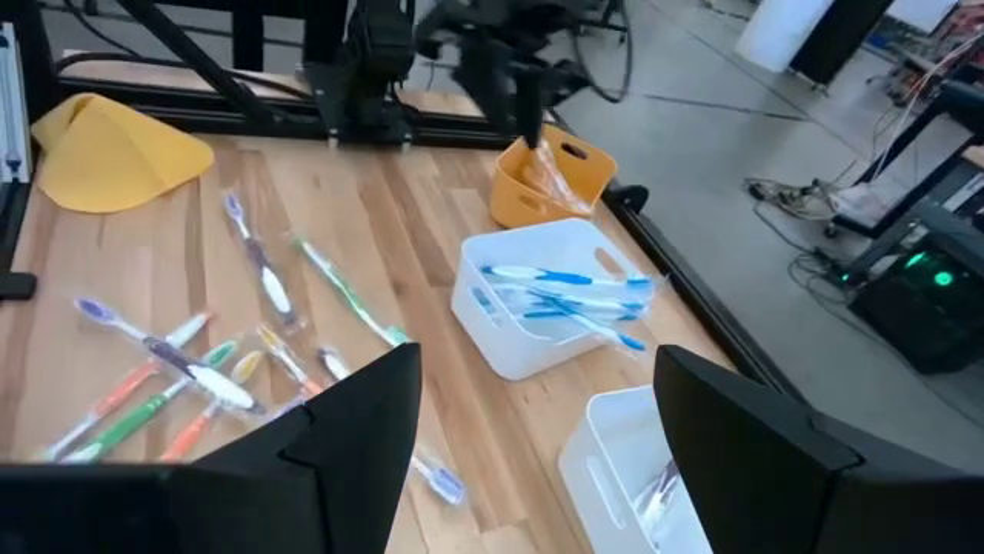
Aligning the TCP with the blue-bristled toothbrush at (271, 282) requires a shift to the left.
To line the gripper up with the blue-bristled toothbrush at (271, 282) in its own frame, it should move 0.23 m to the left and 0.12 m down.
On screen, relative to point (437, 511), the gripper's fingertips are higher.
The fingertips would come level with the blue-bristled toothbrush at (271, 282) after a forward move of 0.36 m.
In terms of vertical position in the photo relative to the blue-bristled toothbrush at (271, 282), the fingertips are further down.
